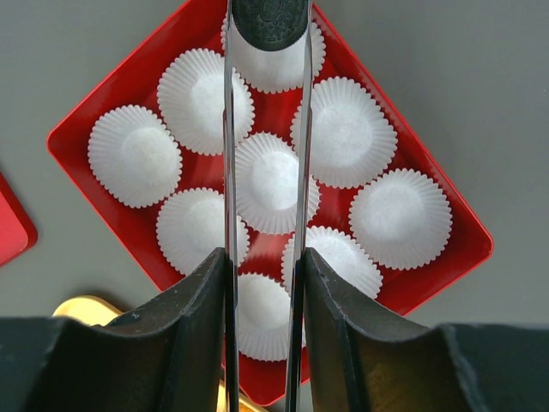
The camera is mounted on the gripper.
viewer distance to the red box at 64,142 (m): 0.24
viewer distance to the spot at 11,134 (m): 0.29
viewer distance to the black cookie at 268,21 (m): 0.13
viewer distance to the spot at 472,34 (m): 0.25
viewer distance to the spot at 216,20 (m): 0.25
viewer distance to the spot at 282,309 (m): 0.26
